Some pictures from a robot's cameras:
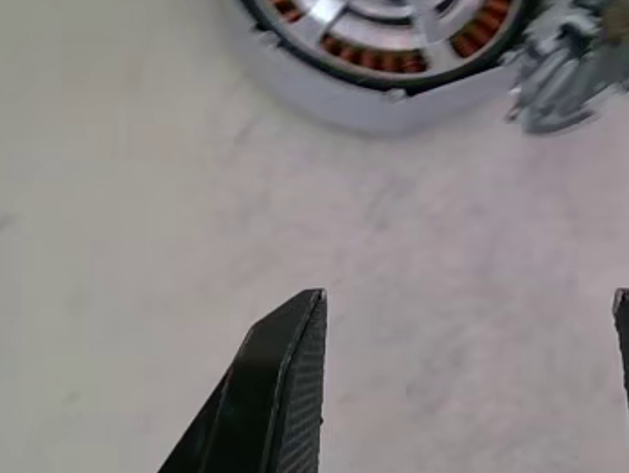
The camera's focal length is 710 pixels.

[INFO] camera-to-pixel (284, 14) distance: 18.0 centimeters
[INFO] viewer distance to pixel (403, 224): 19.1 centimeters
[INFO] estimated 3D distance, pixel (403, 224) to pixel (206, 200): 5.2 centimeters
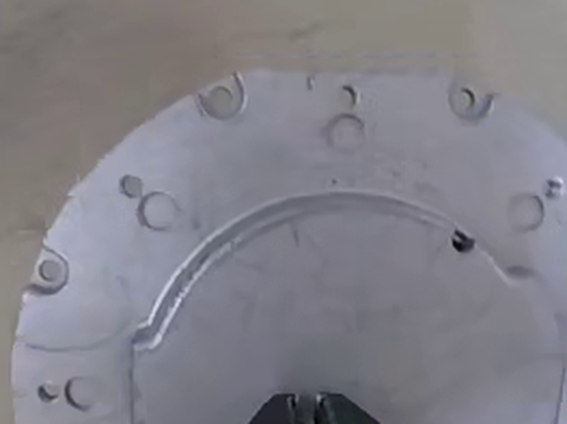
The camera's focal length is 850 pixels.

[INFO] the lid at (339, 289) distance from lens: 10.6 centimeters
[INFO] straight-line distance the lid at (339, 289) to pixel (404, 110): 2.4 centimeters
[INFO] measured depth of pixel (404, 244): 10.8 centimeters
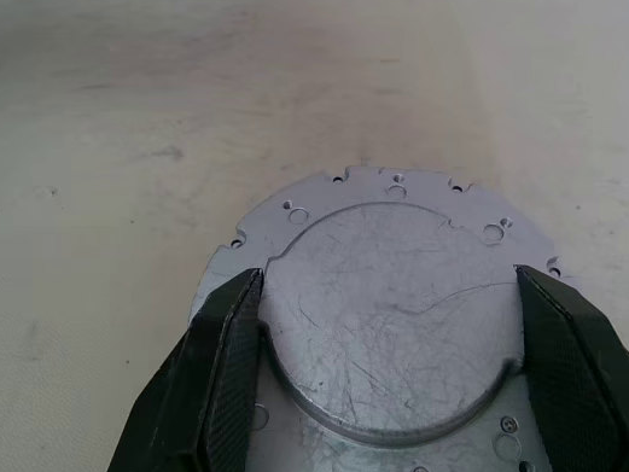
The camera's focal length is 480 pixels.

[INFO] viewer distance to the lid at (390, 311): 9.7 centimeters
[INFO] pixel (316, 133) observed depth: 16.7 centimeters
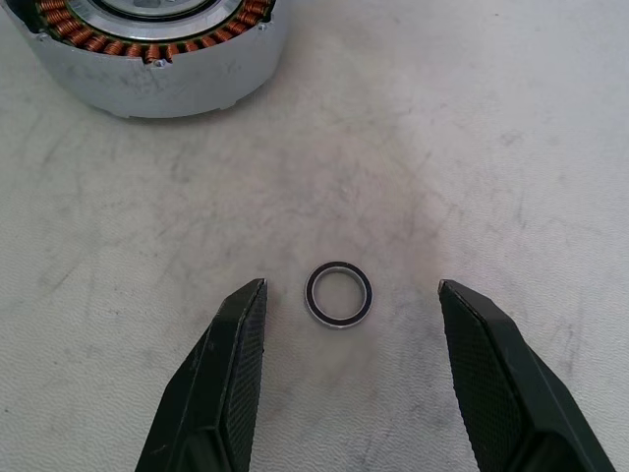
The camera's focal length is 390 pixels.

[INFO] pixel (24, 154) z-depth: 12.0 centimeters
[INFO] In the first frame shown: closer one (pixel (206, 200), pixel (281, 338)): pixel (281, 338)
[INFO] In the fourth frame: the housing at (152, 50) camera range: 11.4 centimeters
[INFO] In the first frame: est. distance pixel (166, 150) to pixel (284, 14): 4.6 centimeters
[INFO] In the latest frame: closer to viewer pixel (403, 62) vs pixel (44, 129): pixel (44, 129)
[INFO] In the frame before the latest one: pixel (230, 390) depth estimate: 7.7 centimeters
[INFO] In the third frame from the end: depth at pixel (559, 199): 11.0 centimeters
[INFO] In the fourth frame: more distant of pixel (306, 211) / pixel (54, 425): pixel (306, 211)
